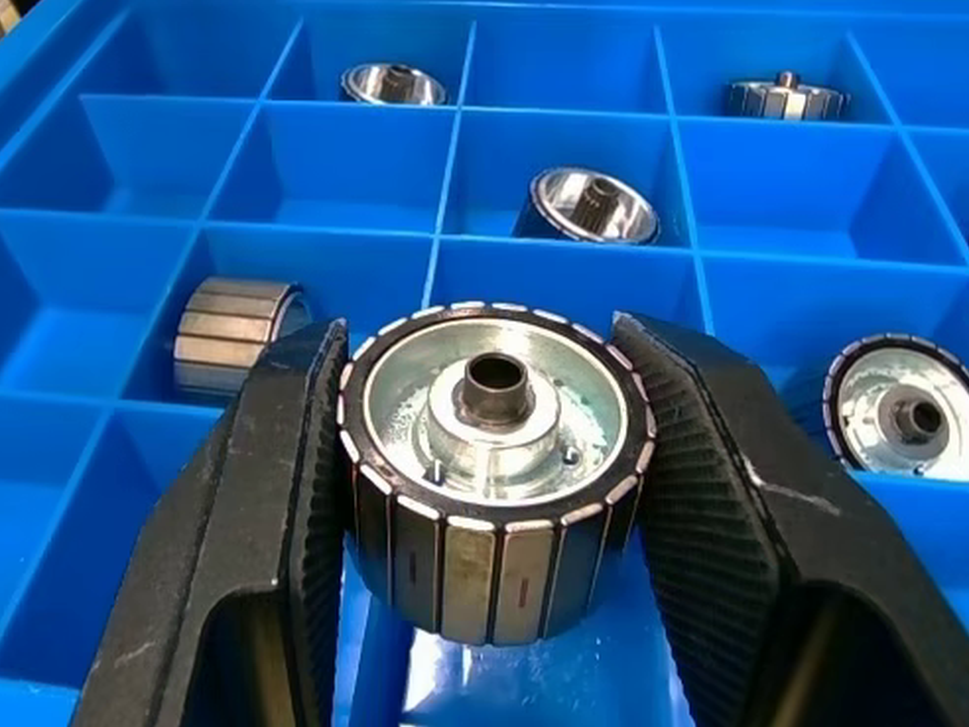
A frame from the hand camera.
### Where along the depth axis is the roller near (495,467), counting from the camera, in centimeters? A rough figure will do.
~7 cm.

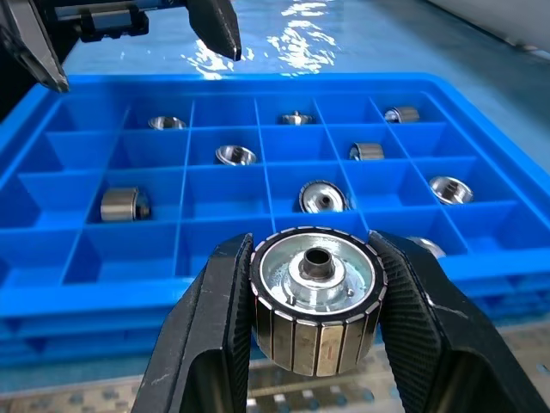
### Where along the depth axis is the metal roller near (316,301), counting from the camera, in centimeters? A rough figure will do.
~7 cm.

